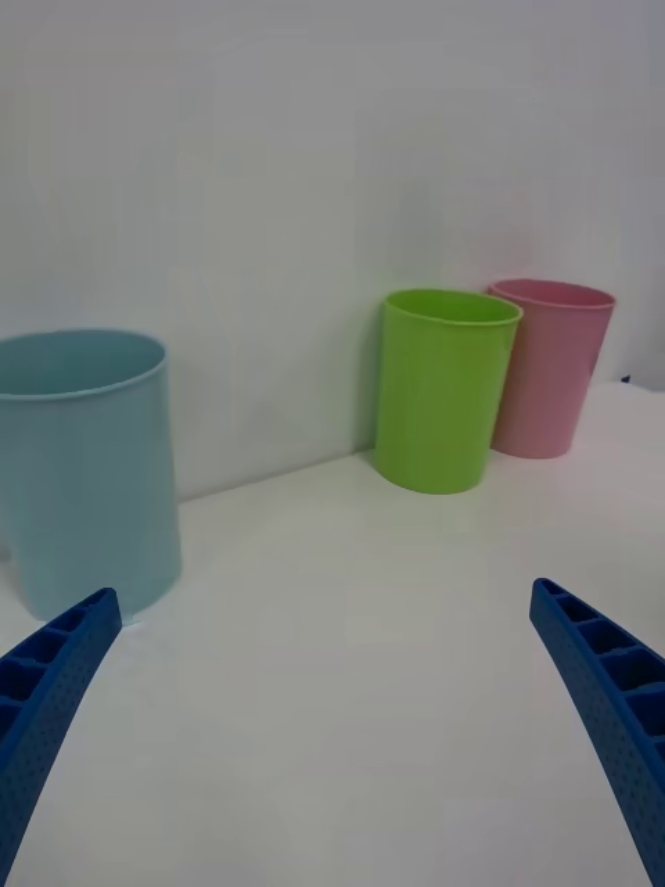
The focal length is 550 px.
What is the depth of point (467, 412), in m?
0.643
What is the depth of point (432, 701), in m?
0.419
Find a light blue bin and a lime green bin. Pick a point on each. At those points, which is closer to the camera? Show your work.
Light blue bin: at (86, 463), depth ≈ 40.6 cm
Lime green bin: at (442, 370), depth ≈ 61.6 cm
Depths: 40.6 < 61.6
Closer: light blue bin
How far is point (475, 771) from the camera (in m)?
0.370
